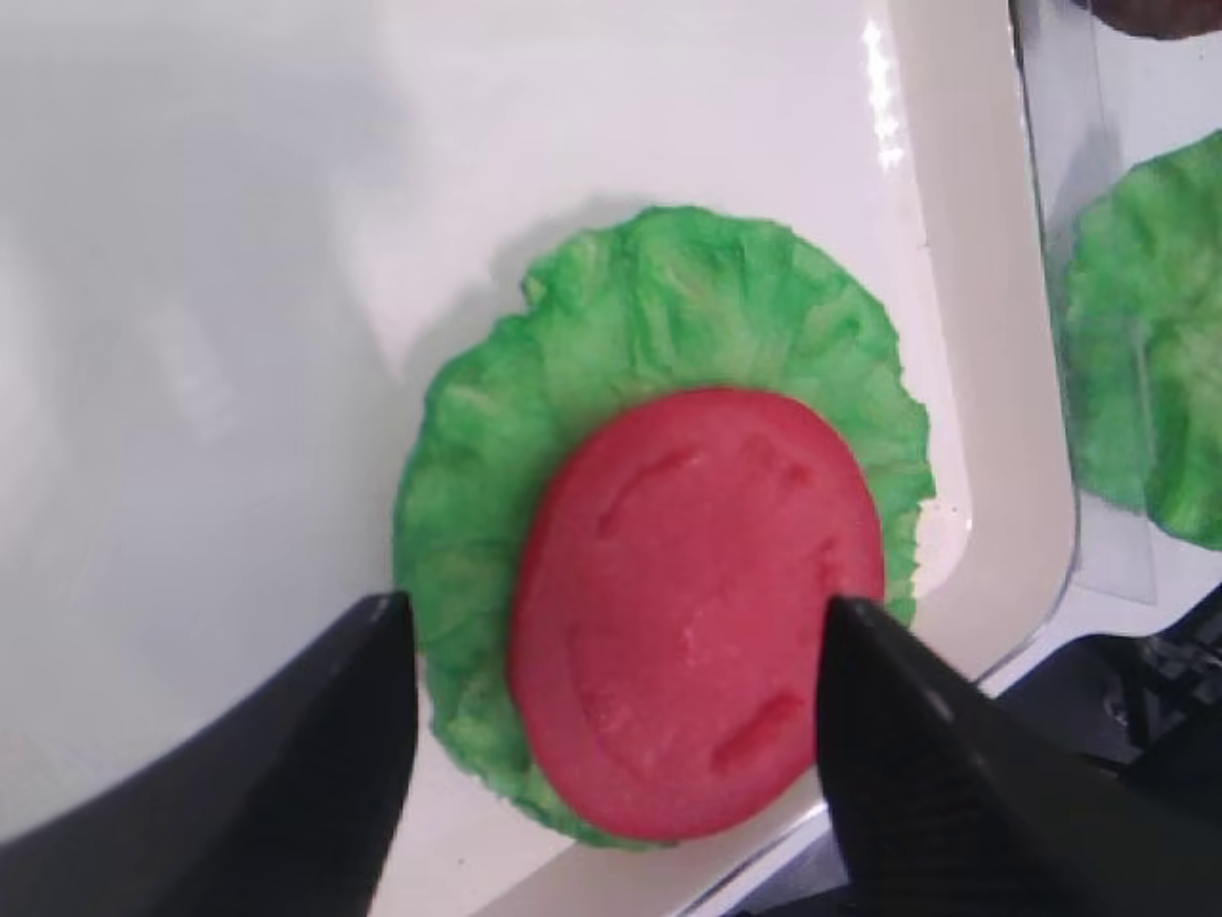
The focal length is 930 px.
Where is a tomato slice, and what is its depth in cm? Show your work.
Pixel: (697, 533)
Endpoints: (595, 825), (775, 395)
Apparent size = sqrt((775 - 595)^2 + (825 - 395)^2) = 466 px
Actual size: about 7.8 cm
Distance = focal length * actual size / apparent size = 930 * 7.8 / 466 = 15.6 cm
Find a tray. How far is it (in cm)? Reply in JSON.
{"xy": [829, 119], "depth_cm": 20.2}
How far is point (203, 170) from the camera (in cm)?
14.3
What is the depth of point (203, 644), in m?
0.15
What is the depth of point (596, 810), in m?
0.15
